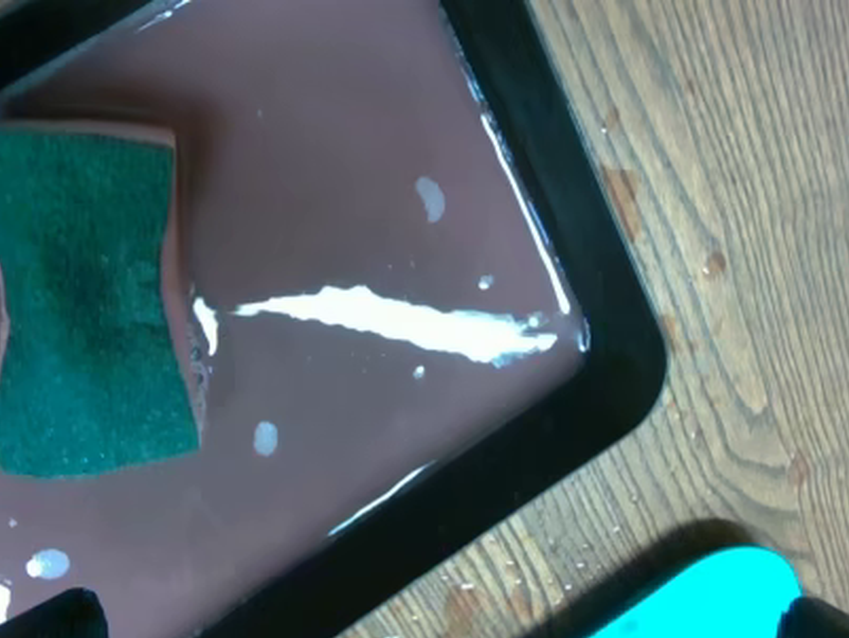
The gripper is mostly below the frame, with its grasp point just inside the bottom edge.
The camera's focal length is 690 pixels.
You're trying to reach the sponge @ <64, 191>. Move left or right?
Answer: left
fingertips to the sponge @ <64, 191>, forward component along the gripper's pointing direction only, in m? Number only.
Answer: 0.100
